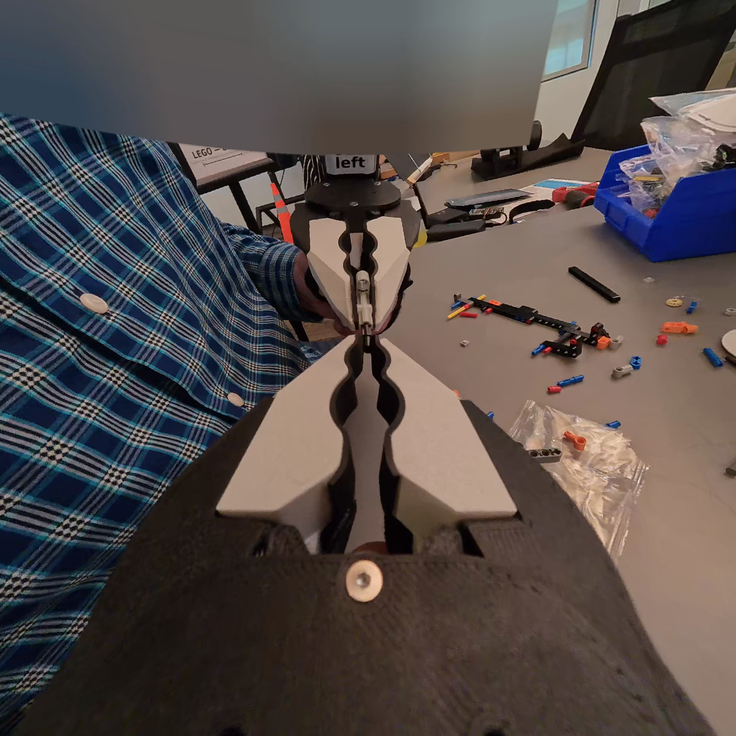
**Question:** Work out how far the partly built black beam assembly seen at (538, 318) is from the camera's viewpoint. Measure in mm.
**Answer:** About 371mm

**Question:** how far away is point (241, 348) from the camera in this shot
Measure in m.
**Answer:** About 0.246m

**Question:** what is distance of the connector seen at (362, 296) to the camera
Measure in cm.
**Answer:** About 16.2cm

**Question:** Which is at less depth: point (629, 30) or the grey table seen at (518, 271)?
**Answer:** The grey table seen at (518, 271)

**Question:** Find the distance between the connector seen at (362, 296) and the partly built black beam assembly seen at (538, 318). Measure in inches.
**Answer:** About 11.6in

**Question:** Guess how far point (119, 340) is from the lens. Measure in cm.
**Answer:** About 14.8cm

